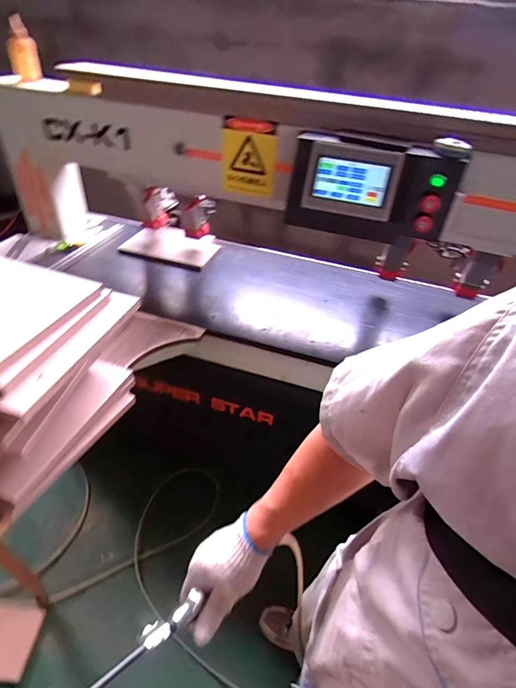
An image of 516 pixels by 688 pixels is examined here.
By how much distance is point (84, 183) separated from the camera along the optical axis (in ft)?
4.812

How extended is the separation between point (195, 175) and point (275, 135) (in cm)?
31.8

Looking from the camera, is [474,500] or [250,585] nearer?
[474,500]

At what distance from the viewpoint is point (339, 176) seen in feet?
3.196

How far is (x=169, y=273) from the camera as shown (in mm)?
1391

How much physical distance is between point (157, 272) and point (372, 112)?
0.836 metres

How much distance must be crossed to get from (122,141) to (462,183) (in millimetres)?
1002

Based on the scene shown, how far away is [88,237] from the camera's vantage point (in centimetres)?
165.2

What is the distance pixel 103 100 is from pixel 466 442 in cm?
134.4

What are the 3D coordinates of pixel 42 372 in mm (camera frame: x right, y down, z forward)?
(-300, 39, 542)

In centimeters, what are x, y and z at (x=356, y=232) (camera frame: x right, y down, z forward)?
(24.8, -28.1, 98.1)

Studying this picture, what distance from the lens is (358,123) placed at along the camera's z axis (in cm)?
104.5

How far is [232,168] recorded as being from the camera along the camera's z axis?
115.7cm

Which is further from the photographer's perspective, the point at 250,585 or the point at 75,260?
the point at 75,260

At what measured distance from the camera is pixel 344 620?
0.370m

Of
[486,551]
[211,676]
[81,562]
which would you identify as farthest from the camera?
[81,562]

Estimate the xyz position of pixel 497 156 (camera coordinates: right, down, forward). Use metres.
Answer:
(0.665, -0.518, 1.080)

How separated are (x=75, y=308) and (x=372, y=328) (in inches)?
34.48

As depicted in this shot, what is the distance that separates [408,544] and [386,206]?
85.0 centimetres

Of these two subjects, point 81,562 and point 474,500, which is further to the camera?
point 81,562

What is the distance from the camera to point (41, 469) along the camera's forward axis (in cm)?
66.2

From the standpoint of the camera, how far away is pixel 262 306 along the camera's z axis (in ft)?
4.352

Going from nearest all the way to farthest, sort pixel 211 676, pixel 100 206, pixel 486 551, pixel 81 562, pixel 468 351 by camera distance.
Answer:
pixel 486 551
pixel 468 351
pixel 211 676
pixel 81 562
pixel 100 206
